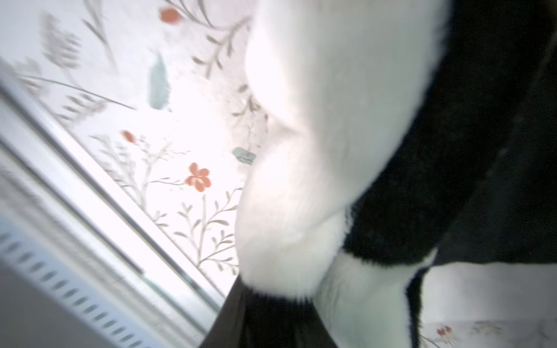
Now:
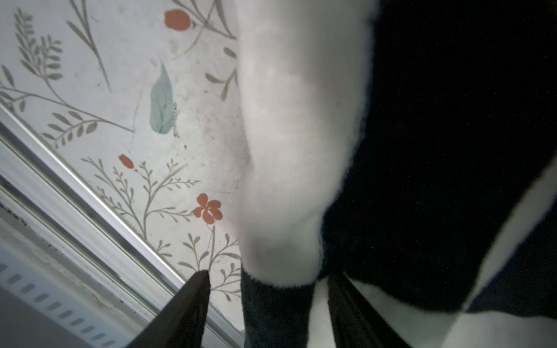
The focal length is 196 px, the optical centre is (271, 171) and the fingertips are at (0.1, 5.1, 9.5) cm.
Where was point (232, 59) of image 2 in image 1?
[213, 45]
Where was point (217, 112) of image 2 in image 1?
[203, 88]
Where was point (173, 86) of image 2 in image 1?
[167, 68]
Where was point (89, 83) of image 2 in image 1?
[99, 69]
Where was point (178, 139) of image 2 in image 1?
[172, 114]
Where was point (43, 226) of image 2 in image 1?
[55, 202]
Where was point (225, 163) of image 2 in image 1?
[211, 133]
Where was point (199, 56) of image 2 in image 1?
[187, 43]
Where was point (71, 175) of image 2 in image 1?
[81, 152]
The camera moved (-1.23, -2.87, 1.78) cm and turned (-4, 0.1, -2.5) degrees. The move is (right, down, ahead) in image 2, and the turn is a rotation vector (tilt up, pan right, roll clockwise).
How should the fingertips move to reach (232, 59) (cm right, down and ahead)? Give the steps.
Match in image 1: (213, 45)
Lens distortion: small, but non-square pixels can throw off triangulation
Estimated depth ≈ 8.6 cm
Right of the camera ≈ -1.7 cm
Down from the camera ≈ -4.6 cm
From the fingertips = (right, down, depth) - fingertips = (-1.7, -4.6, 8.6) - (0.1, 5.1, 9.5) = (-1.8, -9.7, -0.9) cm
Is that point where the fingertips would close? no
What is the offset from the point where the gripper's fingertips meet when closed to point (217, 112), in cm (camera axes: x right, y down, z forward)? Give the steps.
Match in image 1: (203, 88)
Lens distortion: small, but non-square pixels can throw off triangulation
Estimated depth ≈ 9.5 cm
Right of the camera ≈ -2.6 cm
Down from the camera ≈ -2.7 cm
From the fingertips = (right, down, depth) - fingertips = (-2.6, -2.7, 9.5) - (0.1, 5.1, 9.5) = (-2.7, -7.8, 0.0) cm
Is that point where the fingertips would close? no
